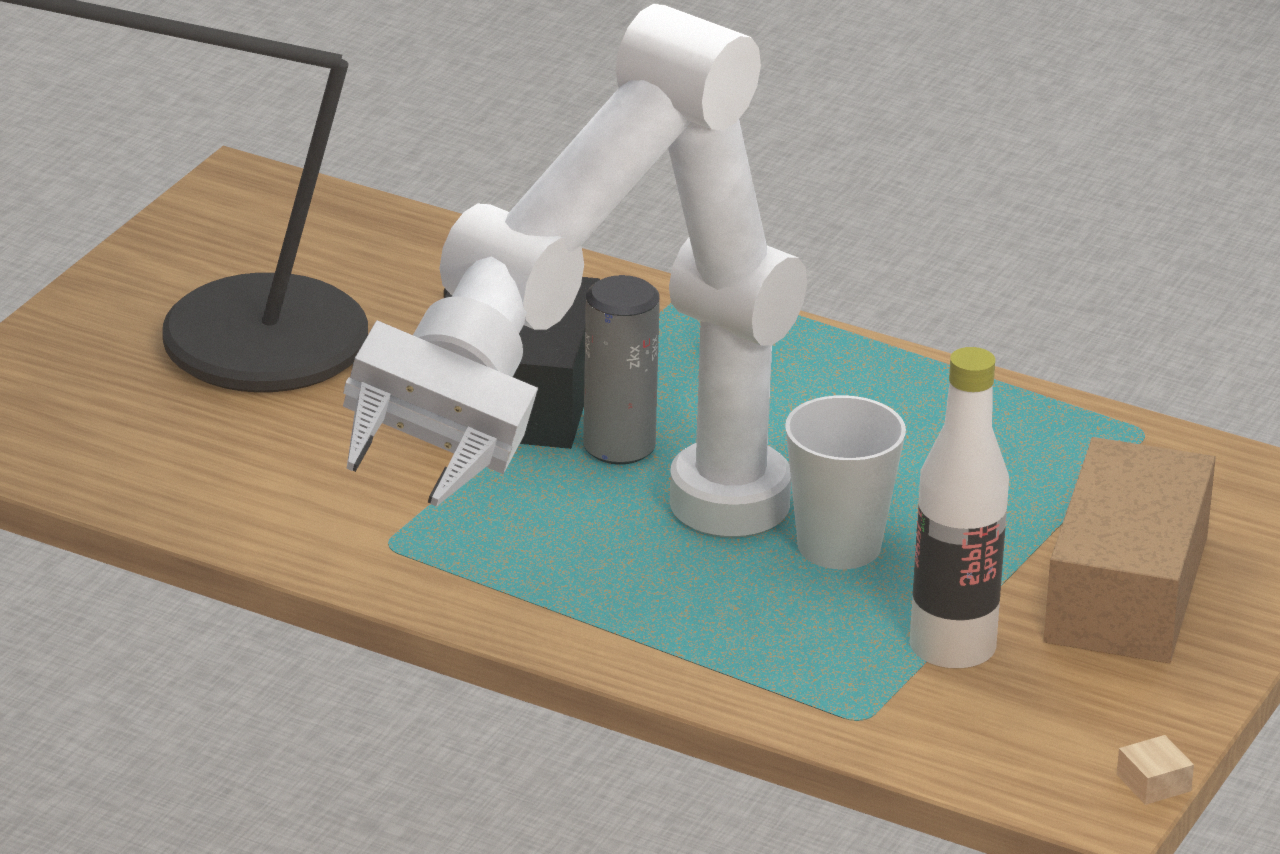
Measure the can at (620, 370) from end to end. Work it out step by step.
Actual size ≈ 14.1 cm
Opposite edges: (618, 464), (623, 275)
Apparent size = √((623 - 618)² + (464 - 275)²) = 189 px
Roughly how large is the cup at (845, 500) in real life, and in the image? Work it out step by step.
Actual size ≈ 12.2 cm
Opposite edges: (845, 396), (845, 568)
Apparent size = 568 - 396 = 172 px
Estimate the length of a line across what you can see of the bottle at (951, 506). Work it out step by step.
Actual size ≈ 5.9 cm
Opposite edges: (918, 504), (1006, 510)
Apparent size = √((1006 - 918)² + (510 - 504)²) = 88 px
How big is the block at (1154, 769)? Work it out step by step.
Actual size ≈ 4.6 cm
Opposite edges: (1121, 779), (1188, 760)
Apparent size = √((1188 - 1121)² + (779 - 760)²) = 70 px
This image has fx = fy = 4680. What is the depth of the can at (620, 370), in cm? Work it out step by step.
Depth = focal length × actual size / apparent size = 4680 × 14.1 / 189 = 349.1 cm
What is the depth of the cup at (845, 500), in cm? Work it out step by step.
Depth = focal length × actual size / apparent size = 4680 × 12.2 / 172 = 332.0 cm
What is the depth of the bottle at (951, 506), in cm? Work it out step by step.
Depth = focal length × actual size / apparent size = 4680 × 5.9 / 88 = 313.8 cm
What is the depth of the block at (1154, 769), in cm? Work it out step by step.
Depth = focal length × actual size / apparent size = 4680 × 4.6 / 70 = 307.5 cm
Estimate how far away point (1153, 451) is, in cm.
332.1
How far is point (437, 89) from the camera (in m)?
5.75
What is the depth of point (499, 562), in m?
3.31
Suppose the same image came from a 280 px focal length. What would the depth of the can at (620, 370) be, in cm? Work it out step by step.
Depth = focal length × actual size / apparent size = 280 × 14.1 / 189 = 20.9 cm
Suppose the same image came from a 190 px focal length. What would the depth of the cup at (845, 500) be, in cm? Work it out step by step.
Depth = focal length × actual size / apparent size = 190 × 12.2 / 172 = 13.5 cm
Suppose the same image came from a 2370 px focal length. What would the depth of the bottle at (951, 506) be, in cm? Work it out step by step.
Depth = focal length × actual size / apparent size = 2370 × 5.9 / 88 = 158.9 cm
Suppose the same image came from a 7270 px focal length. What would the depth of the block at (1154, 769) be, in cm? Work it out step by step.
Depth = focal length × actual size / apparent size = 7270 × 4.6 / 70 = 477.7 cm
